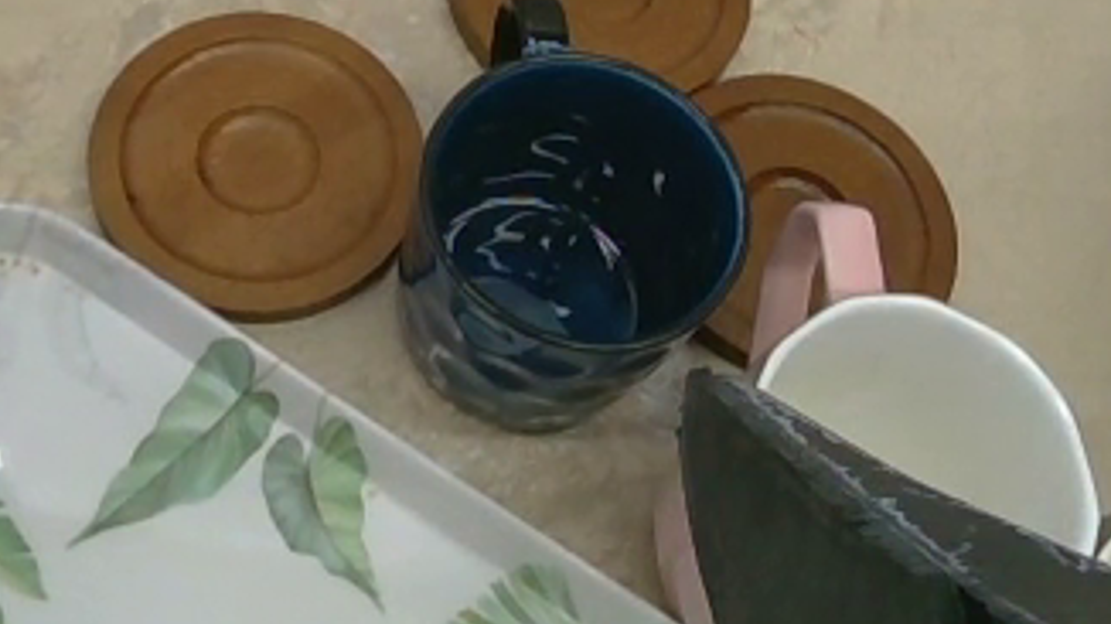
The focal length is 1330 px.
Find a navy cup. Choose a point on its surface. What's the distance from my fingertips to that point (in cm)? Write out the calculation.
Where the fingertips would meet: pixel (292, 401), depth ≈ 14.8 cm
Navy cup: pixel (574, 240), depth ≈ 41.1 cm
Ahead = object depth - fingertip depth = 41.1 - 14.8 = 26.3 cm
Right of the fingertips ≈ 7.3 cm
Down from the fingertips ≈ -0.6 cm
Total distance = sqrt(ahead^2 + right^2 + down^2) = sqrt(26.3^2 + 7.3^2 + (-0.6)^2) = 27.3 cm
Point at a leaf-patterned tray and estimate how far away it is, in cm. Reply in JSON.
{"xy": [175, 547], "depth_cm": 38.0}
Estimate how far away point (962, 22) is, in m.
0.496
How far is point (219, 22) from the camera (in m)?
0.453
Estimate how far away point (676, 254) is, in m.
0.380
